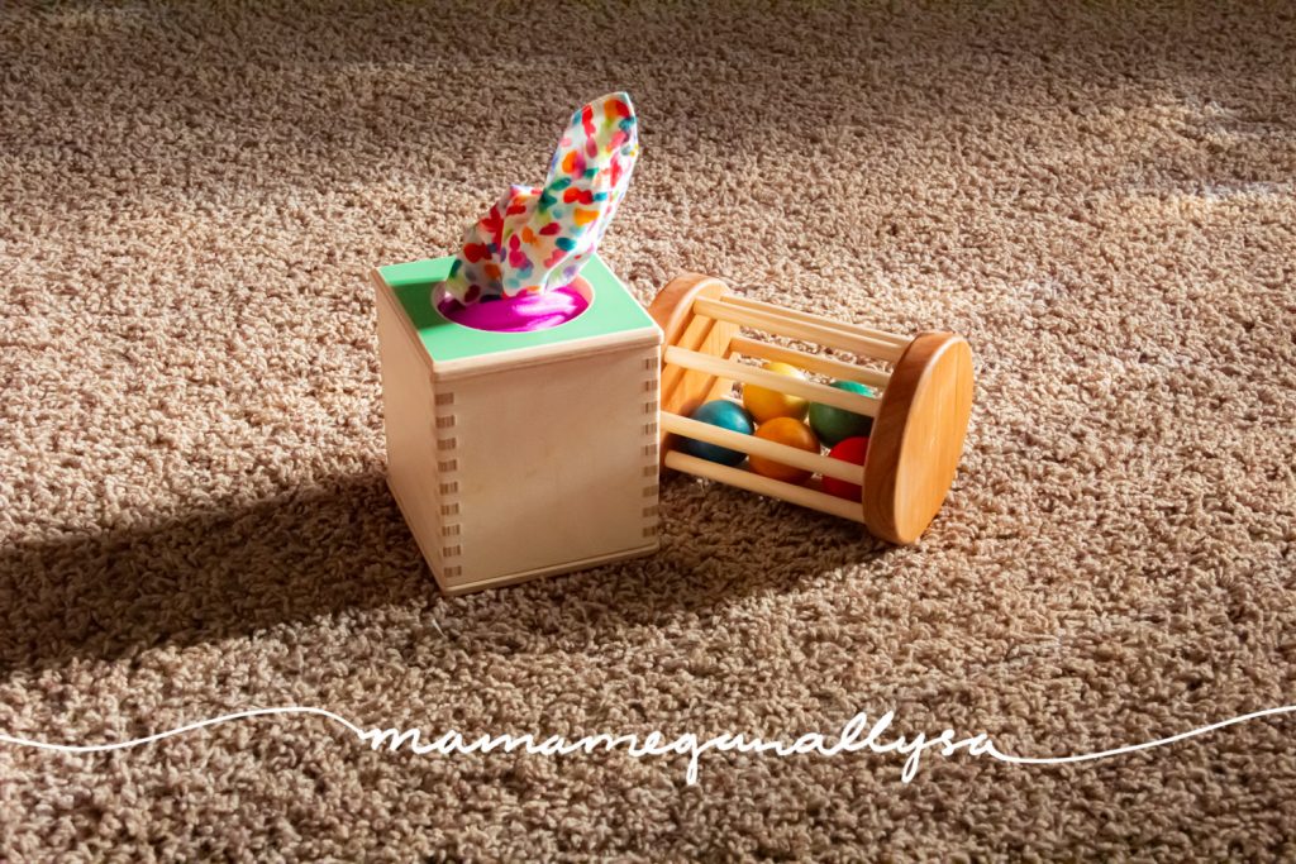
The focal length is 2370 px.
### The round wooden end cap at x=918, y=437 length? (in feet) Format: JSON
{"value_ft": 0.4}

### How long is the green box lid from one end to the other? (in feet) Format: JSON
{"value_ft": 0.4}

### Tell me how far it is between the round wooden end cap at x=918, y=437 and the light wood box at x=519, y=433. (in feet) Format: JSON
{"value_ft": 0.7}

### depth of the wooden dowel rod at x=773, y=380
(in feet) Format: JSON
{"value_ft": 4.2}

